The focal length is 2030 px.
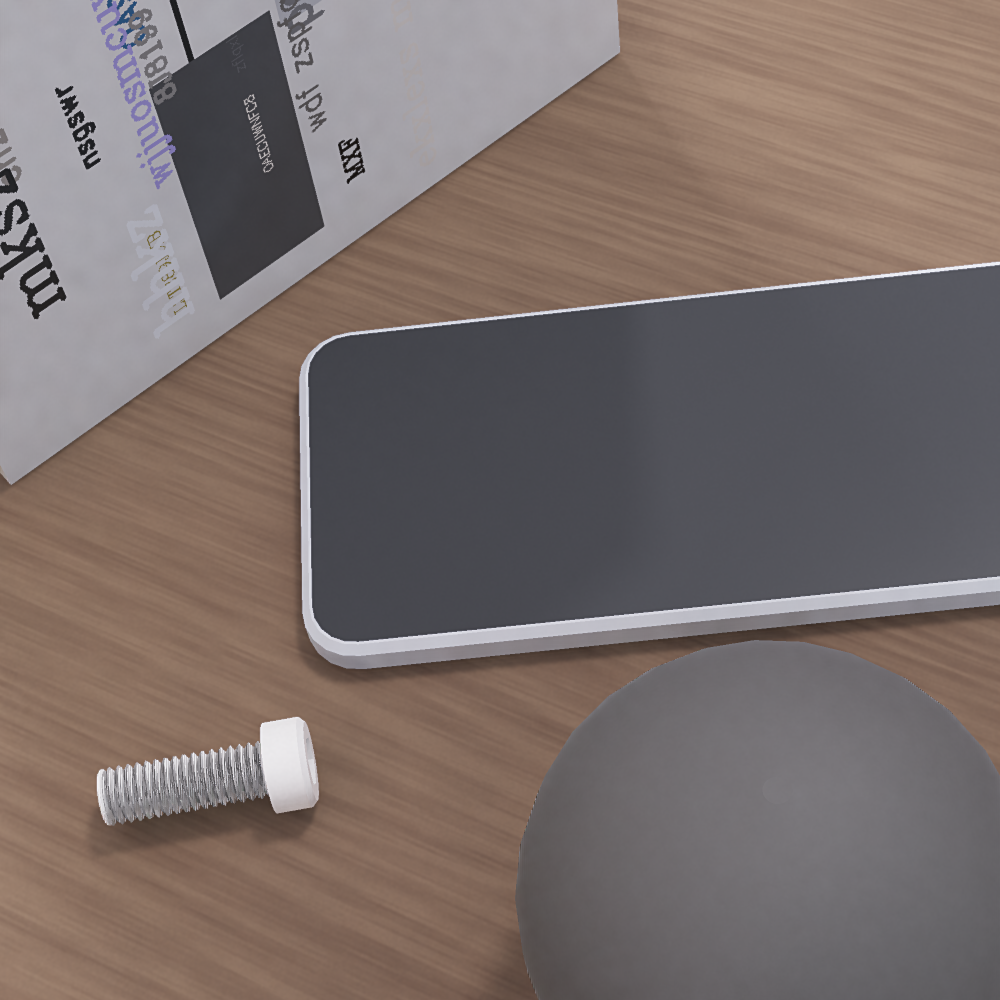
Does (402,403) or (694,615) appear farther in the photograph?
(402,403)

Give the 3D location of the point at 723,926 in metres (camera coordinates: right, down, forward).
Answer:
(0.028, 0.054, 0.259)

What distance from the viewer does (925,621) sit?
1.171 ft

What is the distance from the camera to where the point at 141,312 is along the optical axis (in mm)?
384

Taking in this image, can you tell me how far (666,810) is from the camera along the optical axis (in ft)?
0.873

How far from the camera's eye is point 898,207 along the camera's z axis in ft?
1.336

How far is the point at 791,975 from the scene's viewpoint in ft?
0.844

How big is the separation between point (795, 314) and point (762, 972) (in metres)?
0.161

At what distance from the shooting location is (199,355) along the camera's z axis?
15.89 inches

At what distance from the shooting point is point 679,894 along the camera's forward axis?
0.261m

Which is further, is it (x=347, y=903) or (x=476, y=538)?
(x=476, y=538)

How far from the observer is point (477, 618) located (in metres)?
0.356

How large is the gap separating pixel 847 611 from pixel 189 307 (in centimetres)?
13.9

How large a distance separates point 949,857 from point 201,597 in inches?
6.30

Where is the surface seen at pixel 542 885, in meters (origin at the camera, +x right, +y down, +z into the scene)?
(0.006, 0.053, 0.279)

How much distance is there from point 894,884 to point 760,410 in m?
0.132

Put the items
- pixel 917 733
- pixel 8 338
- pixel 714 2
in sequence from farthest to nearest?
pixel 714 2
pixel 8 338
pixel 917 733
